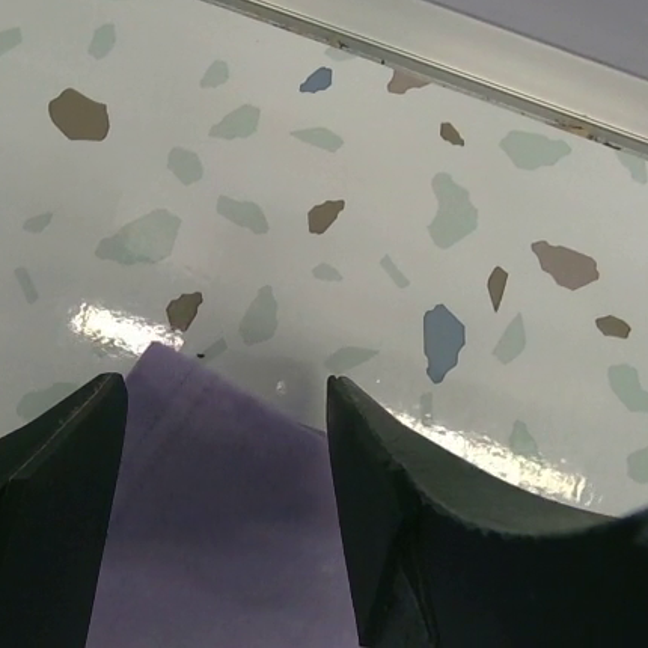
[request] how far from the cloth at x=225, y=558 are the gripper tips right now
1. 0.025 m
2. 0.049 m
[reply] 2
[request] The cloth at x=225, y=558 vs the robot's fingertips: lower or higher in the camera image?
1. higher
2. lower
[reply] 2
